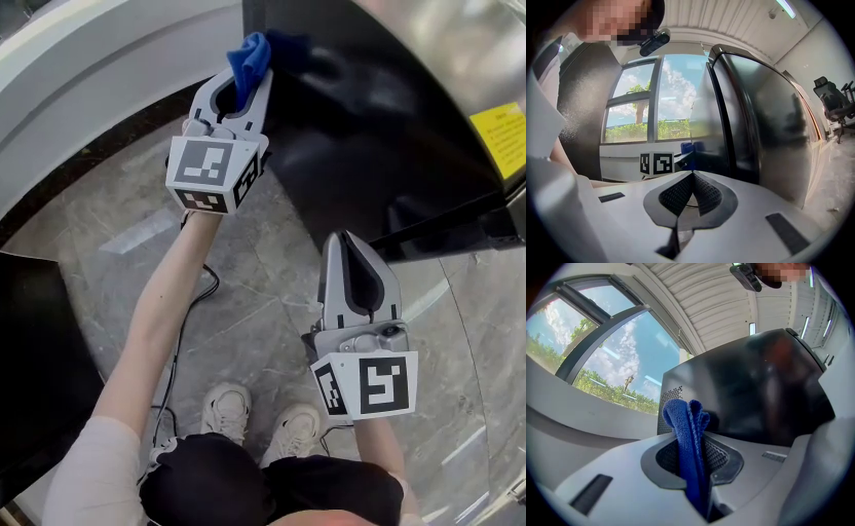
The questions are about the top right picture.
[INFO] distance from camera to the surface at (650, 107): 32 inches
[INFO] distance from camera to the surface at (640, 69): 38 inches
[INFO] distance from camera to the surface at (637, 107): 34 inches
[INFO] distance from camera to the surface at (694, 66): 46 inches
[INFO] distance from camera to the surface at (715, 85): 4 inches
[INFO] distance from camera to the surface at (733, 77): 3 inches
